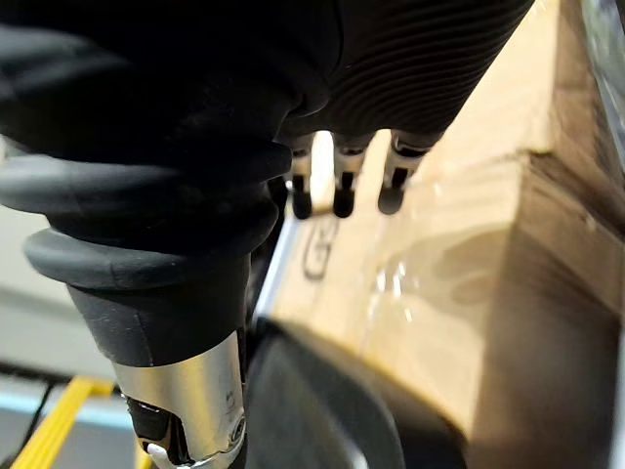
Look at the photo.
Depth check: is point 286,148 in front of point 555,154 from the camera's point of view? Format: JSON
Answer:
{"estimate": true}
farther from camera: point 495,175 or point 89,49? Format: JSON
Answer:
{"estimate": "point 495,175"}
Tell me how far into the scene point 338,104 sits, measured from the camera. Measure in cm. No need to be exact. Format: JSON
Answer:
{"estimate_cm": 8}
Need depth of point 590,378 from the camera. Measure in cm. No need to be exact. Format: JSON
Answer:
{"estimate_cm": 14}
How much distance lies between point 286,148 and point 89,49, point to point? Measure in cm. No need to be exact. Format: JSON
Answer:
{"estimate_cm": 3}
Say the depth of point 486,234. Measure in cm. No need to be exact. Format: JSON
Answer:
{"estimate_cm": 15}
